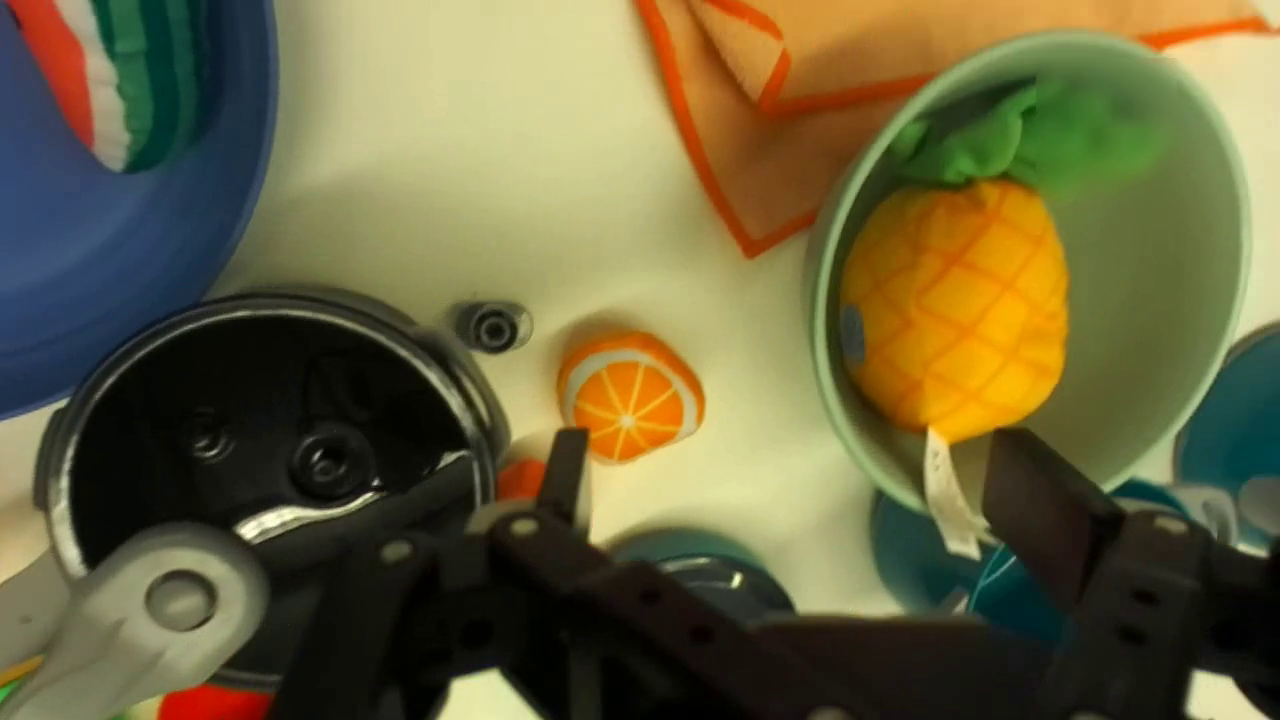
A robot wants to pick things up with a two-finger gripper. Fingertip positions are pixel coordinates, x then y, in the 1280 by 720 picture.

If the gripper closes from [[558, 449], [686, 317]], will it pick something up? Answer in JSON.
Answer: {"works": true}

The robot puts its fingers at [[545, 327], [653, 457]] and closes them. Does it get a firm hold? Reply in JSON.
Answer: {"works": true}

